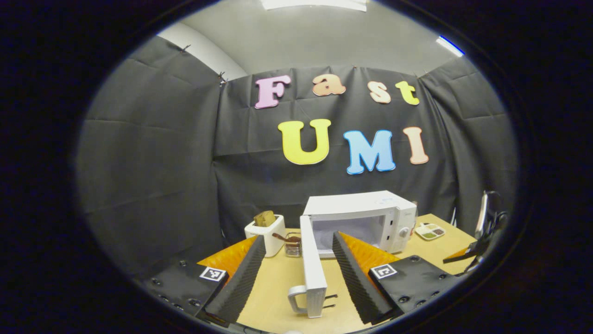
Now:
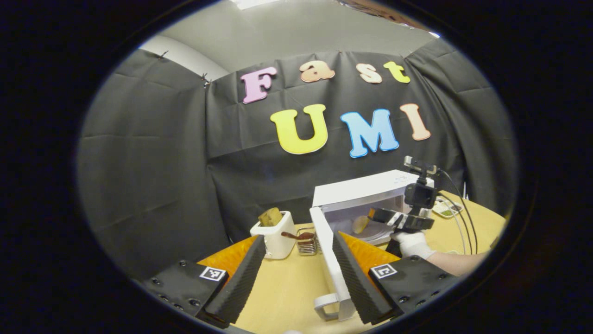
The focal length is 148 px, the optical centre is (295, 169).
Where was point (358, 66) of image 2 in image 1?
[370, 83]
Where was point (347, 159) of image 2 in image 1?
[343, 175]
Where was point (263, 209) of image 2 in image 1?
[259, 211]
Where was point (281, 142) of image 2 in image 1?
[285, 151]
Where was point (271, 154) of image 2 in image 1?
[274, 161]
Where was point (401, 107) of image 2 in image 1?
[404, 130]
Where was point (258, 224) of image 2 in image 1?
[253, 223]
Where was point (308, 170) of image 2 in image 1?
[306, 180]
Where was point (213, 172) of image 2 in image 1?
[217, 170]
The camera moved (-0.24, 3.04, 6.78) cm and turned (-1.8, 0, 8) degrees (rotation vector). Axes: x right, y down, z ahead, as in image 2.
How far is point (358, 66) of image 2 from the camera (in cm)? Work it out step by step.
Same point in image 1: (370, 83)
Lens distortion: too large to triangulate
Depth: about 84.1 cm
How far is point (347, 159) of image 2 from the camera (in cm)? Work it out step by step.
Same point in image 1: (343, 175)
Lens distortion: small
Corrected for the turn = (343, 175) rotated by (1.8, 0, -8) degrees = (343, 164)
Parallax in y = 164 - 159 = 5 px, too small to triangulate
Depth: about 83.1 cm
